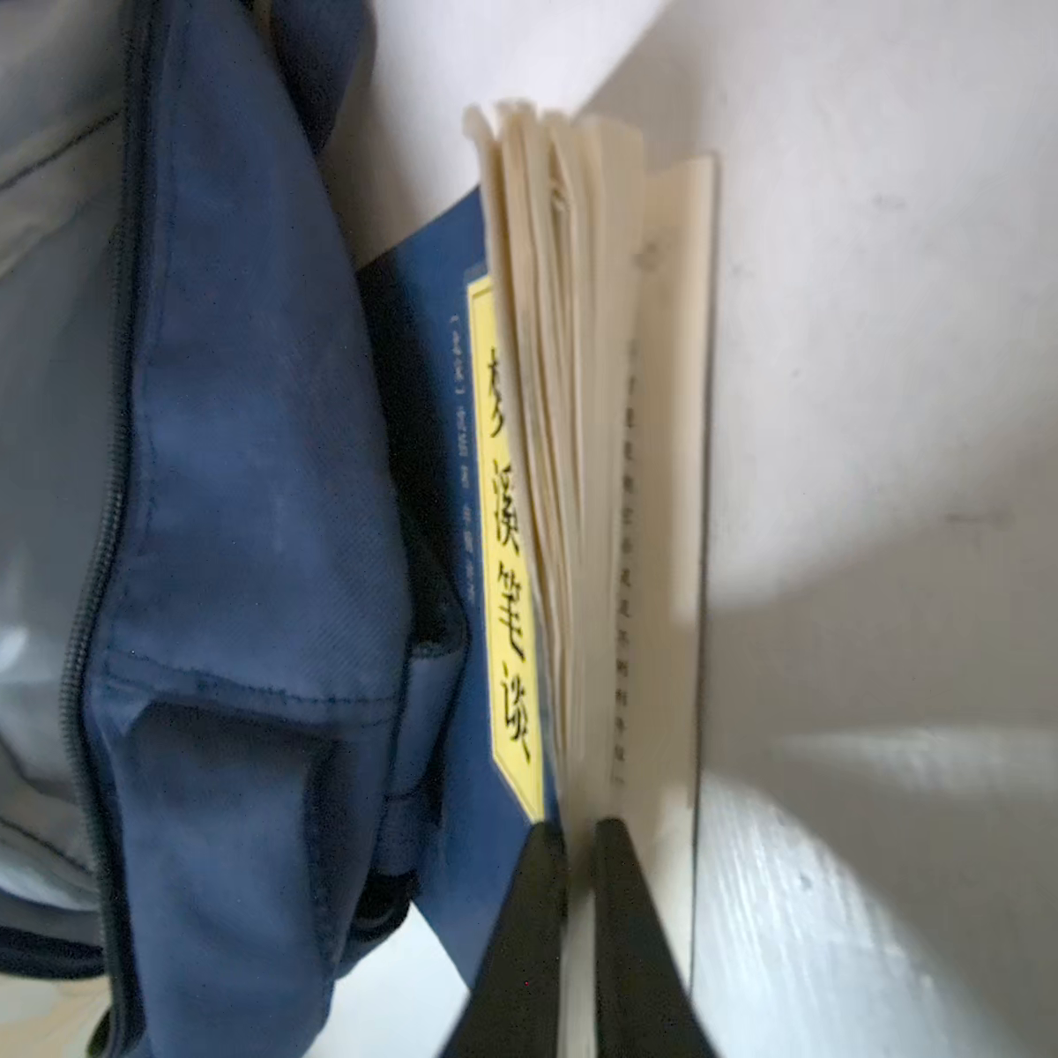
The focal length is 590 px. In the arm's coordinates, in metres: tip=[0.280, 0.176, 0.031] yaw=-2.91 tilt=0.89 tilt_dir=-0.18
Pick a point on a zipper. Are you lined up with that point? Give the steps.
Zipper: pixel (126, 262)
Spot straight below the gripper: (657, 805)
Error right in the picture: about -0.088 m
Error up in the picture: about 0.095 m
Picture right, in the arm's axes = (cos(yaw), sin(yaw)) = (cos(-2.91), sin(-2.91)) = (-0.973, -0.230)
Picture up, in the arm's axes = (-sin(yaw), cos(yaw)) = (0.230, -0.973)
Move = error right * picture right + error up * picture up = -0.088 * (-0.973, -0.230) + 0.095 * (0.230, -0.973) = (0.107, -0.072) m
Goal = tip + move = (0.280, 0.176) + (0.107, -0.072) = (0.387, 0.104) m
Distance to move = sqrt(0.107^2 + (-0.072)^2) = 0.129 m
Lined up (within 0.02 m)? 0.129 >= 0.02, so no
